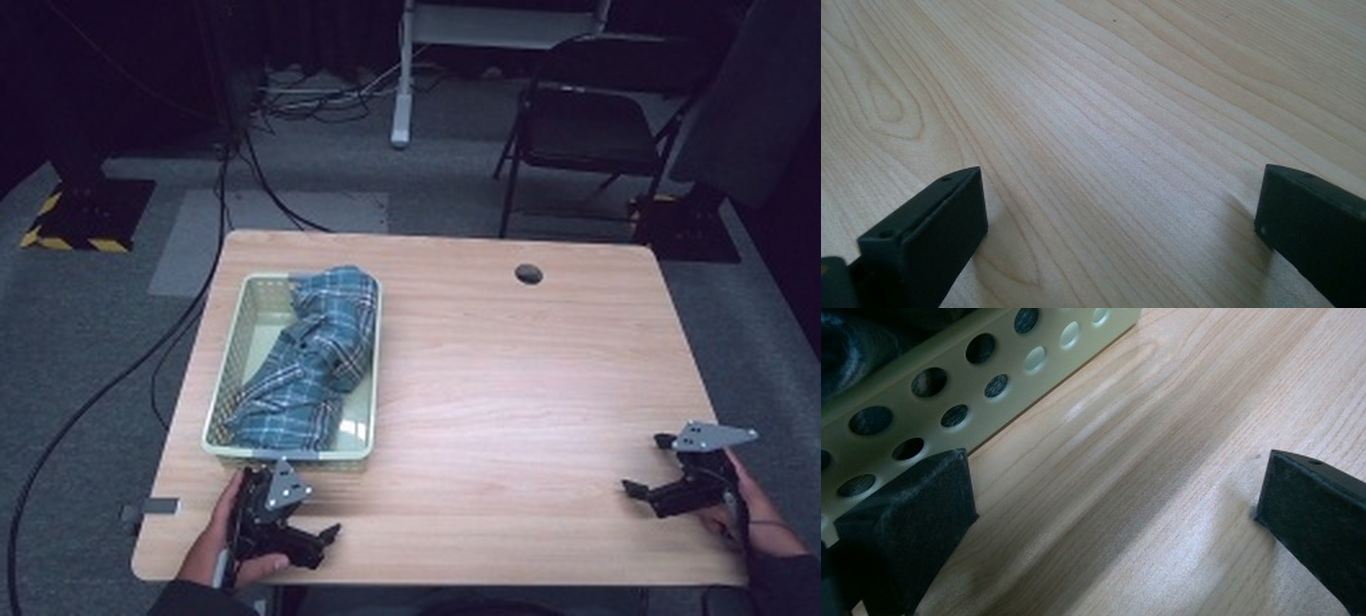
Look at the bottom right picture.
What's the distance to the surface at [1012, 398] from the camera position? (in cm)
Maybe 9.6 cm.
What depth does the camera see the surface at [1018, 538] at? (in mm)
It's 92 mm away.
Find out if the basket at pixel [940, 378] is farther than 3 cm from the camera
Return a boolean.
True
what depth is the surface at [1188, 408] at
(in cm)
11.2 cm, roughly.
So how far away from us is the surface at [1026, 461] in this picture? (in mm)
The surface at [1026, 461] sits about 103 mm away.
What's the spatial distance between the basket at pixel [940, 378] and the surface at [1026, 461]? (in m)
Somewhere around 0.040 m.
